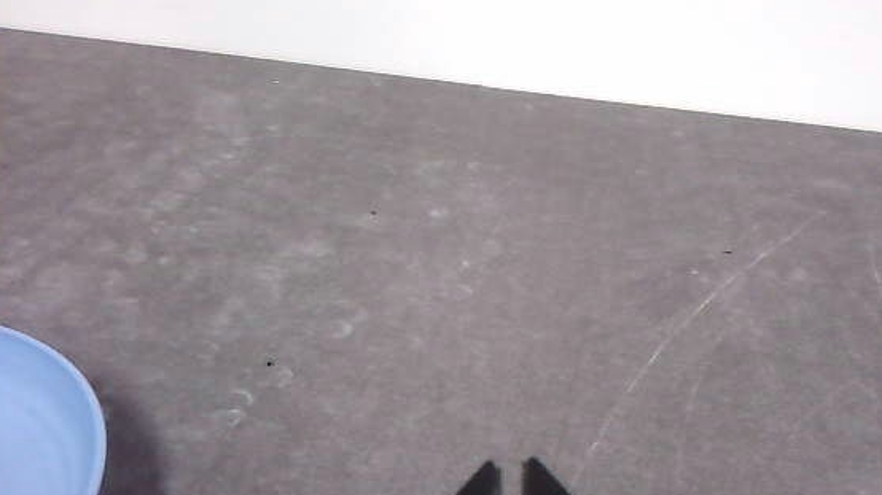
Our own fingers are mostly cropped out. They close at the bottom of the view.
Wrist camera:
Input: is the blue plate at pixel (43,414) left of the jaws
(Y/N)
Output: Y
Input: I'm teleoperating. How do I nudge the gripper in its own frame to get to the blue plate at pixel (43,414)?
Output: 17.0 cm to the left, then 5.7 cm down, then 12.8 cm forward
